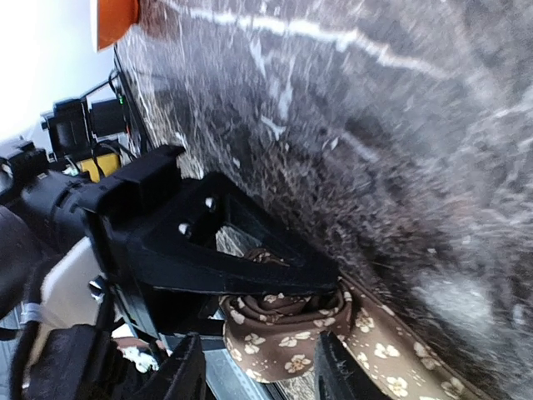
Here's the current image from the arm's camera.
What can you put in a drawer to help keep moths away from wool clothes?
Cedar blocks or lavender

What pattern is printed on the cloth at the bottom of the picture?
Small pale flowers

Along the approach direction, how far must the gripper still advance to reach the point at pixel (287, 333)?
The point at pixel (287, 333) is 0.008 m ahead.

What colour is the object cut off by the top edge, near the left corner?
Orange

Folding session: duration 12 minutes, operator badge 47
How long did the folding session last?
The folding session lasted 12 minutes.

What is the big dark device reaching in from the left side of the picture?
It is a robotic gripper.

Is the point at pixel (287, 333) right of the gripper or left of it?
Right, no doubt.

